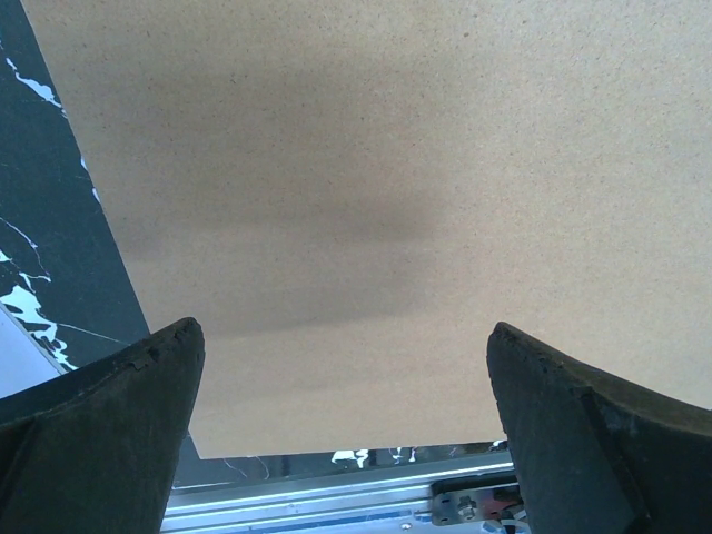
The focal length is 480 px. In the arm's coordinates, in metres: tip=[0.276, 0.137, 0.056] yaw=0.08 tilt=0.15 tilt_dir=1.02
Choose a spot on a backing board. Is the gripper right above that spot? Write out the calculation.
Backing board: at (445, 166)
Where the gripper would land: (335, 249)
Gap right in the picture ≈ 0.036 m
Gap up in the picture ≈ 0.033 m
Picture right, in the arm's axes = (cos(yaw), sin(yaw)) = (cos(0.08), sin(0.08)) = (0.997, 0.080)
Picture up, in the arm's axes = (-sin(yaw), cos(yaw)) = (-0.080, 0.997)
Move = gap right × picture right + gap up × picture up = 0.036 × (0.997, 0.080) + 0.033 × (-0.080, 0.997) = (0.033, 0.036) m
New position = tip + move = (0.276, 0.137) + (0.033, 0.036) = (0.309, 0.173) m
Length of the move = √(0.033² + 0.036²) = 0.049 m
Lined up (within 0.02 m)? 0.049 ≥ 0.02, so no
